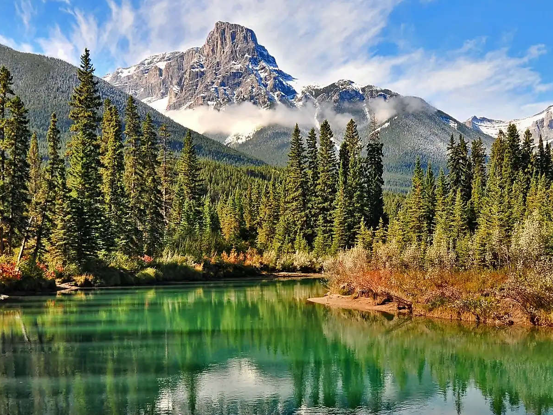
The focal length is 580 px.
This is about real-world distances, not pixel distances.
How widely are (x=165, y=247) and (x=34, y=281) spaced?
23.4 m

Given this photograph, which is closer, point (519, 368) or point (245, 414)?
point (245, 414)

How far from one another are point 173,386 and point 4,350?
946 centimetres

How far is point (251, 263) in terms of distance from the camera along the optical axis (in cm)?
7727

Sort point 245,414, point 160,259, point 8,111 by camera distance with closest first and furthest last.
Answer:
point 245,414, point 8,111, point 160,259

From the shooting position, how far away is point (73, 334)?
27509 mm

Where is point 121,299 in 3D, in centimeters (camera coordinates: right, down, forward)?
(-1225, 722, 4517)

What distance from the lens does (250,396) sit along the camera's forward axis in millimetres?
17759

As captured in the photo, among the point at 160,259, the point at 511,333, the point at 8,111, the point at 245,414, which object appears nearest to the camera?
the point at 245,414

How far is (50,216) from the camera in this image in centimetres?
5509

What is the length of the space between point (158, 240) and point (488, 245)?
38.4 m

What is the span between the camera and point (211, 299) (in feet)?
152

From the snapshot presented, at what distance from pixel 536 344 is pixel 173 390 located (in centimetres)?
1700

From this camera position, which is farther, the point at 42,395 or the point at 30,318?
the point at 30,318

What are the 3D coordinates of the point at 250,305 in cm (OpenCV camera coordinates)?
(-198, 720, 4245)

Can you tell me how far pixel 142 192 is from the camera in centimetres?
7158

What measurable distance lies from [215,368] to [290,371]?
9.20 ft

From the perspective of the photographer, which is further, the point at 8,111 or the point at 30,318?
the point at 8,111

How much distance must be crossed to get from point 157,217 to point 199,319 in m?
39.6

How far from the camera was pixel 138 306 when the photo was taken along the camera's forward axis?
40.6 m

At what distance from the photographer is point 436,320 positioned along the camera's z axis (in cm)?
3373

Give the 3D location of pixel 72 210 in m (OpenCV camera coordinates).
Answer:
(-19.49, 0.24, 54.61)

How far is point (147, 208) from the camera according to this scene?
71.3 metres
